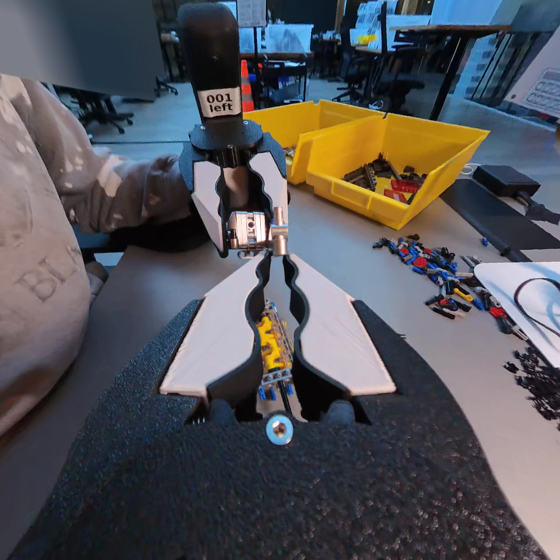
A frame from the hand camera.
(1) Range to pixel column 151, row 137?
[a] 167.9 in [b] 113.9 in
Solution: b
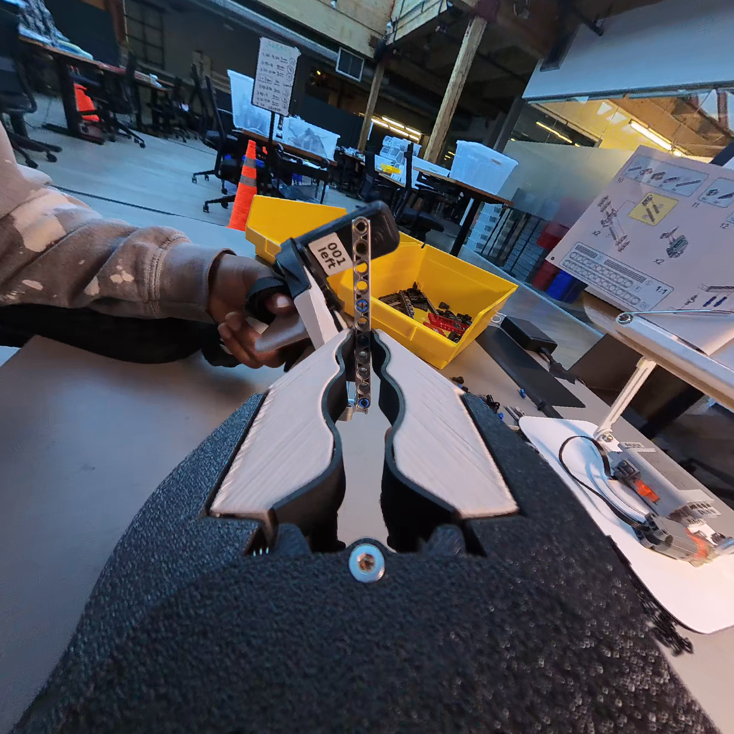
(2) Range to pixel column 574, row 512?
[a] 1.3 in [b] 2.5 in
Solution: b
